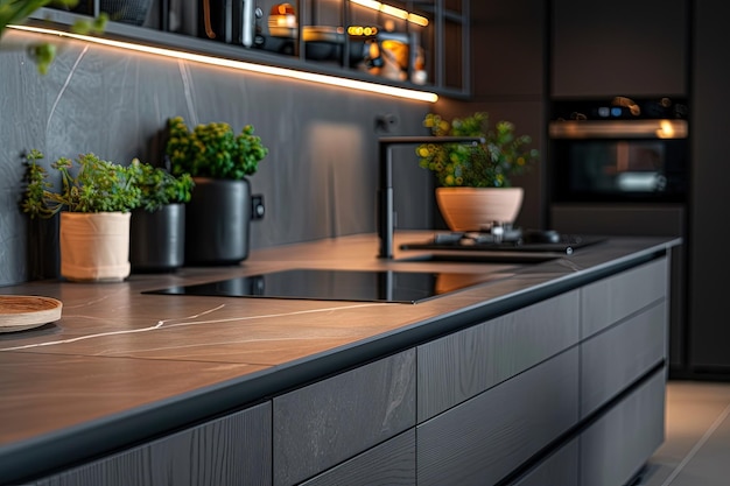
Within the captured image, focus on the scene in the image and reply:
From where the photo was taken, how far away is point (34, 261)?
251cm

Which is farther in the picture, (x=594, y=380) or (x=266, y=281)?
(x=594, y=380)

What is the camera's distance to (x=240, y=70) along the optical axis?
347 cm

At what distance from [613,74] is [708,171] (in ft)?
2.02

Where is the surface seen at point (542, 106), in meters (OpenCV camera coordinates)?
(0.82, -0.63, 5.40)

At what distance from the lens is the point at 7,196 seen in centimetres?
244

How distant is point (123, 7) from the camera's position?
2.54 m

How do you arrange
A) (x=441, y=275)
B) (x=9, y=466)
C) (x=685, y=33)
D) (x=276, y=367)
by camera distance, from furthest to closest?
(x=685, y=33), (x=441, y=275), (x=276, y=367), (x=9, y=466)

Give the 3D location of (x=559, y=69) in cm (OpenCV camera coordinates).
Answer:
(90, -80, 540)

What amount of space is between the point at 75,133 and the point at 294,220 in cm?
128

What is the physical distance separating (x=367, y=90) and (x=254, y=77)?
2.90 feet

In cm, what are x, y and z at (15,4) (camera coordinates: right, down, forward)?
(-40, -27, 133)

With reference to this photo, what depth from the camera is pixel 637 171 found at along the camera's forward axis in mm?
5359

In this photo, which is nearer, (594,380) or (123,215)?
(123,215)

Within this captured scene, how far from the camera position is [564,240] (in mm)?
3850

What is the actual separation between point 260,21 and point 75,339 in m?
1.73

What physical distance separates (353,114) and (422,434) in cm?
251

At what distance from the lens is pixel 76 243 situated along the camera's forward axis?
2.42 meters

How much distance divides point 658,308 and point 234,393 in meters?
2.84

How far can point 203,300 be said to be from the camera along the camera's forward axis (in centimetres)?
211

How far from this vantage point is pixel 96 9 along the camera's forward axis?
94.8 inches

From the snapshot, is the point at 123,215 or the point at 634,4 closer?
the point at 123,215

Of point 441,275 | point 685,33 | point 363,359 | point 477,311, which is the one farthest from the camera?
point 685,33
